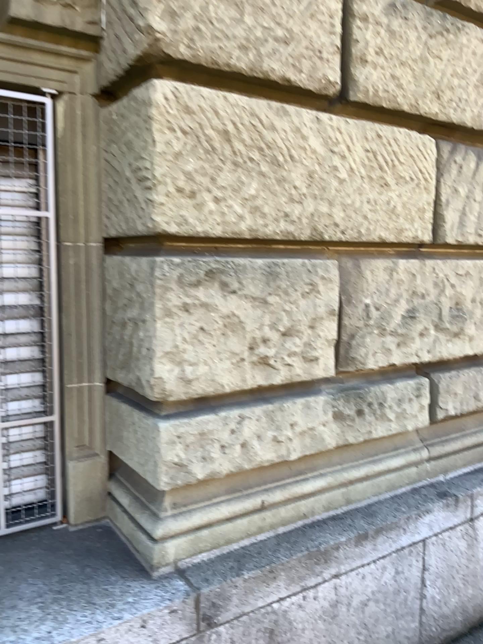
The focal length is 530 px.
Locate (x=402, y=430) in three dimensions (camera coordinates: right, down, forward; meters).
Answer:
(0.72, 0.51, 2.37)

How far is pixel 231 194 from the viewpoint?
5.63 feet

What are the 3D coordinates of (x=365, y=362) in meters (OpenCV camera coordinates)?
(0.50, 0.19, 2.15)

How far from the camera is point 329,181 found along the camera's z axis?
194cm

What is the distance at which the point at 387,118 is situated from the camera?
2.15 m

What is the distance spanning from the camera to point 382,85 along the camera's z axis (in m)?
2.06

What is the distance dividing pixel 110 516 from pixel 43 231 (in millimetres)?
1020

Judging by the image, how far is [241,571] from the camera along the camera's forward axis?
1.72 meters

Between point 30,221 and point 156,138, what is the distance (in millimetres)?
599

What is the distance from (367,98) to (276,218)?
2.13 feet

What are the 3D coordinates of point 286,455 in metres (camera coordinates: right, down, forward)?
(0.17, 0.53, 2.01)

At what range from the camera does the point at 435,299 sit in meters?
2.36

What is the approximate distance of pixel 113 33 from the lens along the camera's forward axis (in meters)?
1.61

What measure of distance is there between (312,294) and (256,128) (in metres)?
0.60

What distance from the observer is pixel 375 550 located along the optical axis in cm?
209

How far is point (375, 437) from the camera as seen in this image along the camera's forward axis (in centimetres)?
227

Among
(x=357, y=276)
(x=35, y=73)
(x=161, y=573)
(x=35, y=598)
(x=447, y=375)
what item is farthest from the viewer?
(x=447, y=375)

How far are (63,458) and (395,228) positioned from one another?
5.16 feet

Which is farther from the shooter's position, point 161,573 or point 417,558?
point 417,558

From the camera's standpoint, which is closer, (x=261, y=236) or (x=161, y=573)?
(x=161, y=573)

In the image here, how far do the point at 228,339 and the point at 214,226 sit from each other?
1.21 ft

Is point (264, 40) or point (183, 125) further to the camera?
point (264, 40)

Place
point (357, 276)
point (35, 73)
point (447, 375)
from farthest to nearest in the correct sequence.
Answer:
point (447, 375), point (357, 276), point (35, 73)
